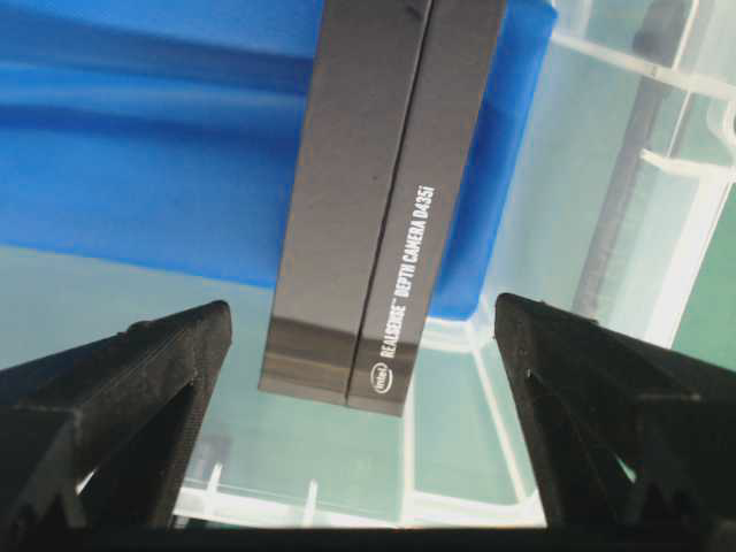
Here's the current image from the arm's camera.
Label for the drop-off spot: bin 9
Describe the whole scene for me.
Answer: A long dark box with white Intel RealSense lettering lies at an angle between two open black gripper fingers. Beneath it are a flat blue item and a clear, ribbed plastic container. A bit of green surface shows at the right edge.
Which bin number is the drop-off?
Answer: The drop-off is bin 9.
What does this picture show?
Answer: A dark RealSense Depth Camera D435i box lies on a blue item and a translucent plastic container, with two black gripper fingers in the foreground.
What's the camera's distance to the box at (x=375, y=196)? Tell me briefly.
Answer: It's about 235 millimeters away.
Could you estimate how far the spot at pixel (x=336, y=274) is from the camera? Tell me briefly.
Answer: Maybe 245 millimeters.
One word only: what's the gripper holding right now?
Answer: Nothing
